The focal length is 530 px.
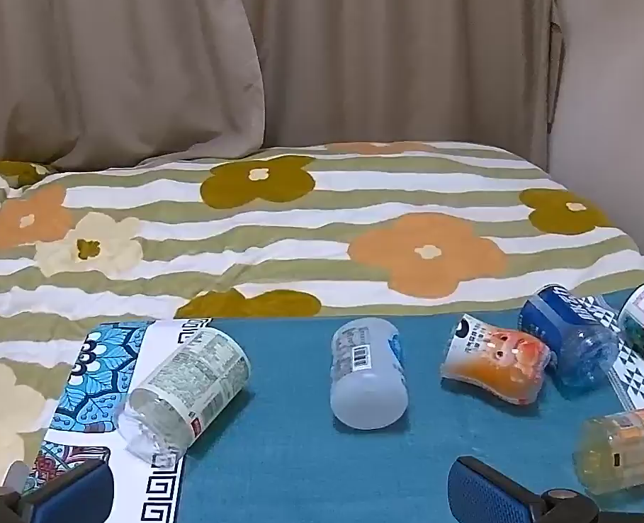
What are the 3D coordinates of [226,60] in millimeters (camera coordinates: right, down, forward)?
(-237, -530, 1295)

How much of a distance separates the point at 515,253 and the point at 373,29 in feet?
2.718

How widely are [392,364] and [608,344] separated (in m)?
0.206

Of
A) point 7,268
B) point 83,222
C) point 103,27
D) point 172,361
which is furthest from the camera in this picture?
point 103,27

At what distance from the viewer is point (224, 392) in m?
0.404

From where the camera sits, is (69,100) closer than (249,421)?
No

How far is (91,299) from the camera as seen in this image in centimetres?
90.3

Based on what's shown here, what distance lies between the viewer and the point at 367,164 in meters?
1.301

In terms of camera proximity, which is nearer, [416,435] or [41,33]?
[416,435]

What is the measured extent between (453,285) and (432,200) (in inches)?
12.25

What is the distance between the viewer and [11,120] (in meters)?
1.388

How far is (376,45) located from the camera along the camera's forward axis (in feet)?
4.795

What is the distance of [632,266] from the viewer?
884 mm

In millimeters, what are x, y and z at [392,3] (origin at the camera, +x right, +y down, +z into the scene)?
(213, -759, 1410)

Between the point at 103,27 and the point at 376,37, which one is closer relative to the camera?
the point at 103,27

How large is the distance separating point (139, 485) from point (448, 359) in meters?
0.272

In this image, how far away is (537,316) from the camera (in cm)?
46.5

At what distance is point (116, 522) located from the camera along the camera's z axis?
33.5cm

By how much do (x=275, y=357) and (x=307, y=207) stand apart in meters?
0.681

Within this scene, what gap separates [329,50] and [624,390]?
1297mm

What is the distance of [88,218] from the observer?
1.161 meters

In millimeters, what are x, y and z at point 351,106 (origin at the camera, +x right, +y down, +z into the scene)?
(92, -473, 1565)

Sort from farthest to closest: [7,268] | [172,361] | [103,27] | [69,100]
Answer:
[69,100]
[103,27]
[7,268]
[172,361]
